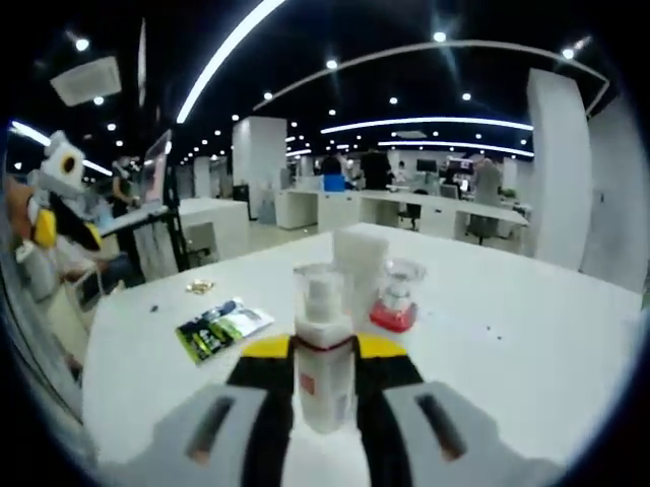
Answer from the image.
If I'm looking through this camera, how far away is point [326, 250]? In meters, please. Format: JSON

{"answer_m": 0.71}

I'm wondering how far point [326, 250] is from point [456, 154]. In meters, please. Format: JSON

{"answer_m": 6.38}

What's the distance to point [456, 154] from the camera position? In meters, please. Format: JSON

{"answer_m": 5.06}

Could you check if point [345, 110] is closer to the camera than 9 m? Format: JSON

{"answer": true}

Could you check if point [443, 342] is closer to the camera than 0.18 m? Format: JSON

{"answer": false}

